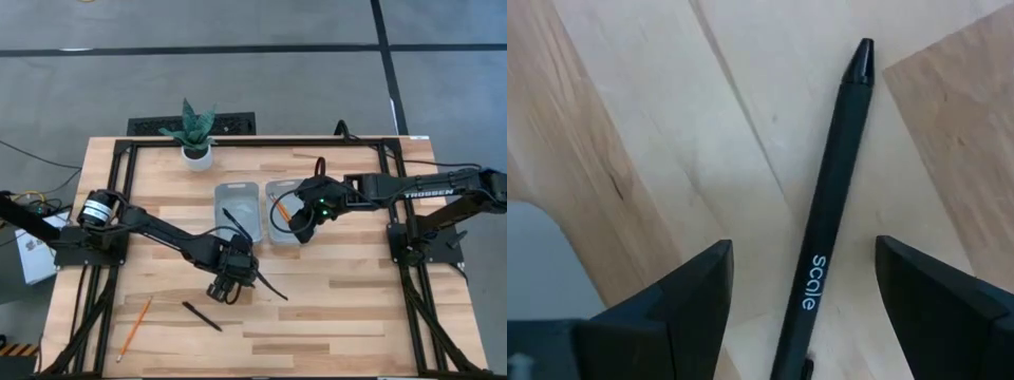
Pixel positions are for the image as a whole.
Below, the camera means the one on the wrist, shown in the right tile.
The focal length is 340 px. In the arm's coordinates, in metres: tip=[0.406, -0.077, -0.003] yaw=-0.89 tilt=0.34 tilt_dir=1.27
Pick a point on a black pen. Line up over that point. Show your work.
Black pen: pixel (828, 206)
Spot straight below the gripper: (802, 252)
Error right in the image ≈ 0.008 m
Error up in the image ≈ 0.016 m
Image right, in the arm's axes = (cos(yaw), sin(yaw)) = (cos(-0.89), sin(-0.89)) = (0.629, -0.777)
Image up, in the arm's axes = (-sin(yaw), cos(yaw)) = (0.777, 0.629)
Move = error right * image right + error up * image up = 0.008 * (0.629, -0.777) + 0.016 * (0.777, 0.629) = (0.017, 0.004) m
Goal = tip + move = (0.406, -0.077) + (0.017, 0.004) = (0.423, -0.073) m
Distance to move = sqrt(0.017^2 + 0.004^2) = 0.017 m
Lined up to begin with (within 0.02 m)? 0.017 < 0.02, so yes
